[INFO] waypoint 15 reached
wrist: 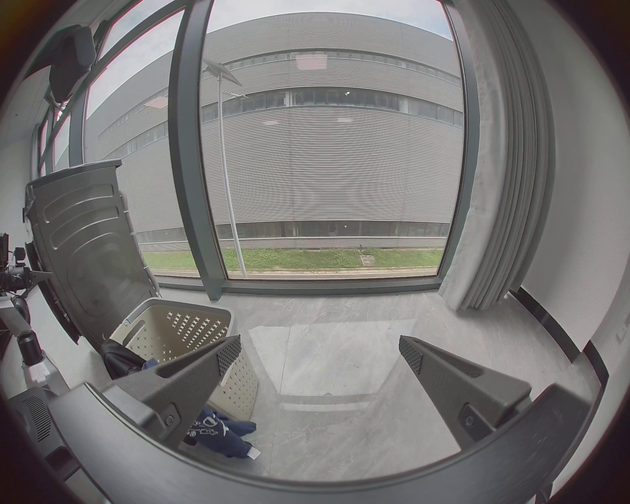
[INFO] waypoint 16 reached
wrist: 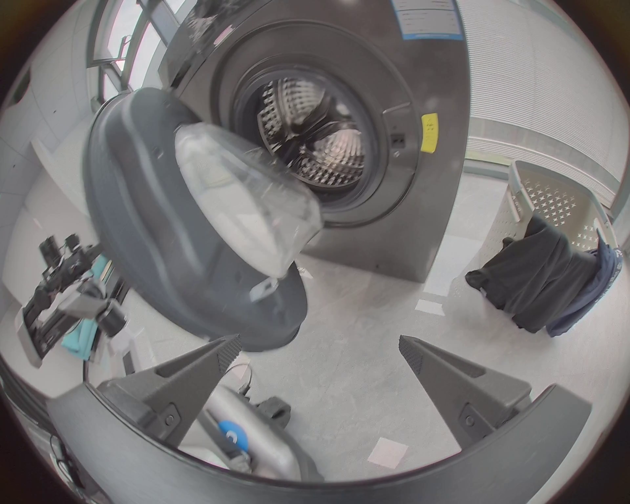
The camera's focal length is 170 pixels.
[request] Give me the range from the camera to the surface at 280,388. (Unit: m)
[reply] 0.481
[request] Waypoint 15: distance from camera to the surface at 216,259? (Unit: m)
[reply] 0.932
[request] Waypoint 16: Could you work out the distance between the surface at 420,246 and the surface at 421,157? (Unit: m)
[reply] 0.225
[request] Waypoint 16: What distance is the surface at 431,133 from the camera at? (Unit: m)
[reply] 0.170
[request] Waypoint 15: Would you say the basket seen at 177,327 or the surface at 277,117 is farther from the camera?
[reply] surface at 277,117
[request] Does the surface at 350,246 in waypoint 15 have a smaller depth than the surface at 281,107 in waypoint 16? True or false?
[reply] false
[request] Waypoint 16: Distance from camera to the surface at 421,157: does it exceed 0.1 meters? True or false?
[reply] true
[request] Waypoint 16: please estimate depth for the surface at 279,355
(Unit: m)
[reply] 0.552
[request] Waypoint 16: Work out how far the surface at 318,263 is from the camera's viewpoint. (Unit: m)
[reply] 0.722
